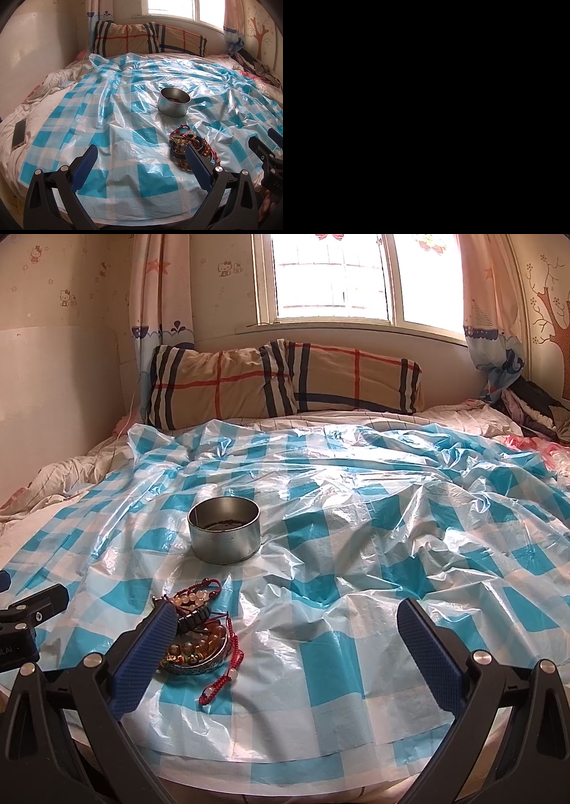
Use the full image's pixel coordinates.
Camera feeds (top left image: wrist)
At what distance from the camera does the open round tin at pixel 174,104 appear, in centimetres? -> 28.6
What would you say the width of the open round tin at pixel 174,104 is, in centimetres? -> 9.1
